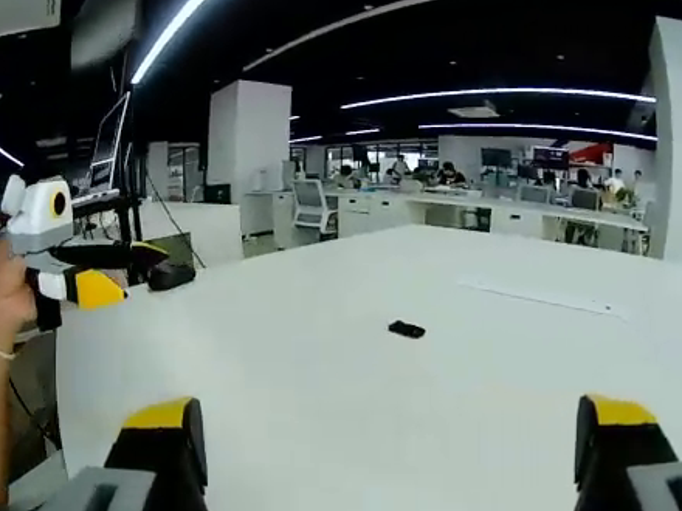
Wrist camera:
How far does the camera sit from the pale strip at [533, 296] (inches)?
Approximately 17.5 in.
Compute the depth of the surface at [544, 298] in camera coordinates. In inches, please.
The camera is 17.2 in from the surface at [544, 298].
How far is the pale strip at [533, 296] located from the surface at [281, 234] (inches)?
About 157.0 in, straight-line.
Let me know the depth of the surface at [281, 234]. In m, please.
Estimated at 4.266 m.
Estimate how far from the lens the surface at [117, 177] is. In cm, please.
It's about 79.7 cm away.
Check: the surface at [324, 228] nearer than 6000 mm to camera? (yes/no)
Yes
